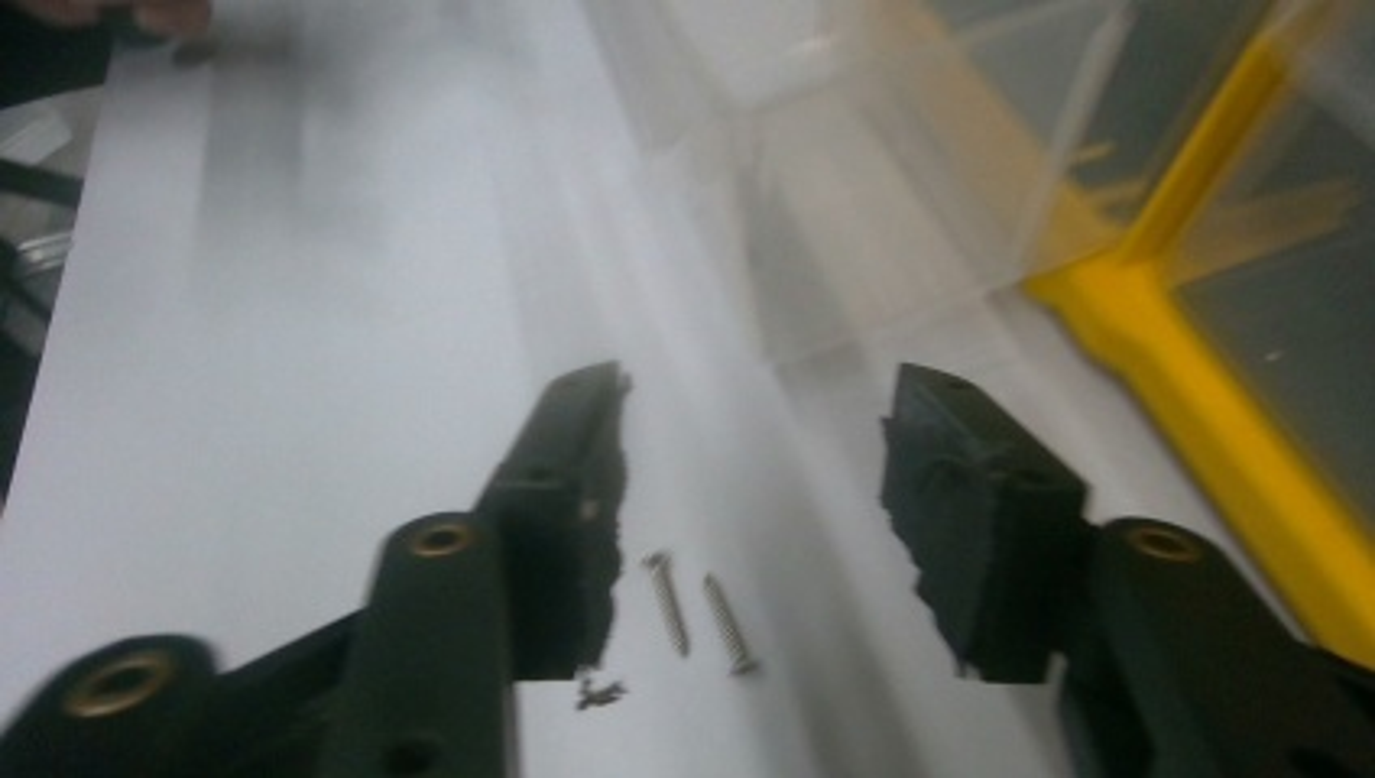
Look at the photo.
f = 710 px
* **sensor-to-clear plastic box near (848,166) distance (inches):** 4.8
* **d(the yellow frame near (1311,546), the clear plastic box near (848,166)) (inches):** 4.8
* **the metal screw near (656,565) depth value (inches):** 7.0
